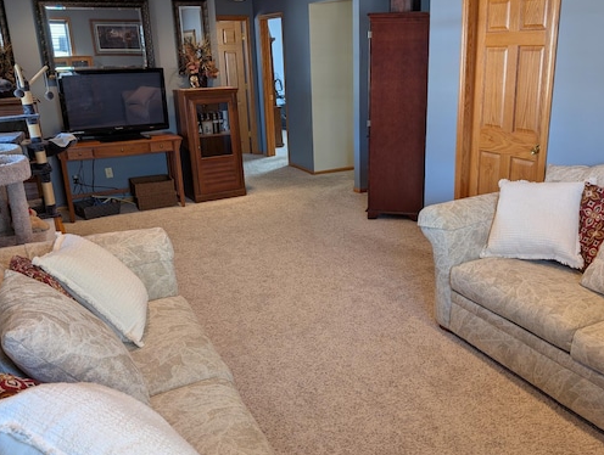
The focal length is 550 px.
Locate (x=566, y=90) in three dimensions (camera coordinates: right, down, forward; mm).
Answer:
(1603, -829, 3222)

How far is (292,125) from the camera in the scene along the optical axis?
24.1 ft

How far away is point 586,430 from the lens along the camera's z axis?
215cm

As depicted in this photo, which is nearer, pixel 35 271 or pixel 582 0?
pixel 35 271

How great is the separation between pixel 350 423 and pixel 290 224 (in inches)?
114

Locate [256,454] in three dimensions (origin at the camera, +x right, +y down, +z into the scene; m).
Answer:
(-0.12, 0.60, 1.47)

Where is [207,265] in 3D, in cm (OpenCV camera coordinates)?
(-70, 28, 412)

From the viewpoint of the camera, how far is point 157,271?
245cm

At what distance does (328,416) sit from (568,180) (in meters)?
1.68

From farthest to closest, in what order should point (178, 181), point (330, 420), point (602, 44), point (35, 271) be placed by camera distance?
point (178, 181), point (602, 44), point (330, 420), point (35, 271)

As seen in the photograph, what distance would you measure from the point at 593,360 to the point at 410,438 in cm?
76

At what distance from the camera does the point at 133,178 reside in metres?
6.00

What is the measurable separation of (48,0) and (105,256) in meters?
4.16

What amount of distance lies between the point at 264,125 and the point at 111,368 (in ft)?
23.1

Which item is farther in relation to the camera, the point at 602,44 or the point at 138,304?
the point at 602,44

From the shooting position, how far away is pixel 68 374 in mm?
1402

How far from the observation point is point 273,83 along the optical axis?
7.98 metres

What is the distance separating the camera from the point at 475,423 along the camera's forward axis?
87.9 inches

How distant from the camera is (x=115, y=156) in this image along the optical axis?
5478 mm

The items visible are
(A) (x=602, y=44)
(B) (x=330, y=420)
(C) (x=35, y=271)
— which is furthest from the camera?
(A) (x=602, y=44)

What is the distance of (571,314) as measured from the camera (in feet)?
7.17

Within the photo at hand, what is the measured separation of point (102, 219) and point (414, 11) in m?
3.45
